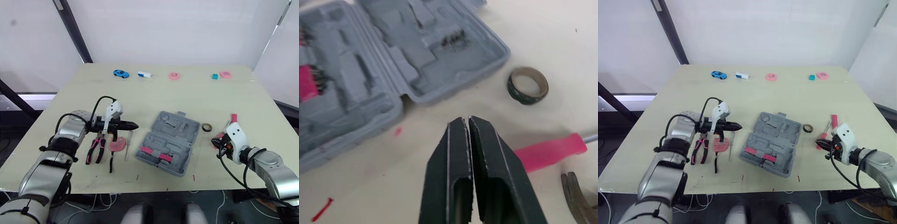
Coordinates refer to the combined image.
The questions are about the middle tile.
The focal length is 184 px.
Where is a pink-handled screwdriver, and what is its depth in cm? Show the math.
Location: (546, 151)
Edge pixels: (555, 139), (561, 159)
Apparent span = sqrt((561 - 555)**2 + (159 - 139)**2) = 21 px
Physical span ~ 1.8 cm
Depth = focal length * physical span / apparent span = 184 * 1.8 / 21 = 15.8 cm
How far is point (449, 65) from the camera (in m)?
0.211
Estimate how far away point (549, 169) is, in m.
0.162
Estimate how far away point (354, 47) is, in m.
0.224
